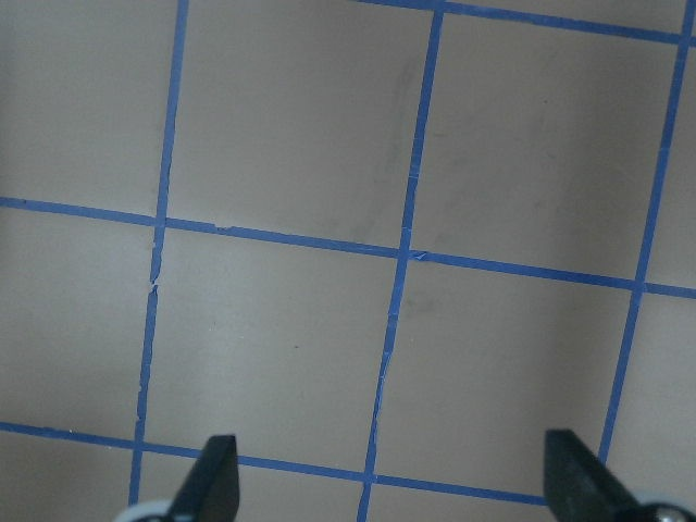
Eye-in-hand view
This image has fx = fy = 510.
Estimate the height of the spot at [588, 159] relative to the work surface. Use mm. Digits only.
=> 0
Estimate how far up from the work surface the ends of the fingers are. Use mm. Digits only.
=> 348
